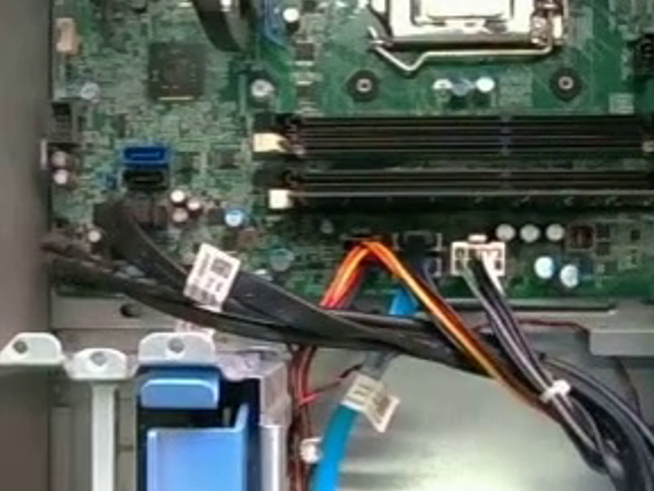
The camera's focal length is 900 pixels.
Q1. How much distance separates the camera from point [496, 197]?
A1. 325 millimeters

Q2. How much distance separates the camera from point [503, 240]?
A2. 330 millimeters

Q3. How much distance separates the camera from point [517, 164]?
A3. 338 millimeters

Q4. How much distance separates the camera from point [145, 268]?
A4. 286 millimeters

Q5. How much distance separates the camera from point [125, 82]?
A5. 348 millimeters

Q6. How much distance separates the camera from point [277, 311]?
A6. 273 millimeters

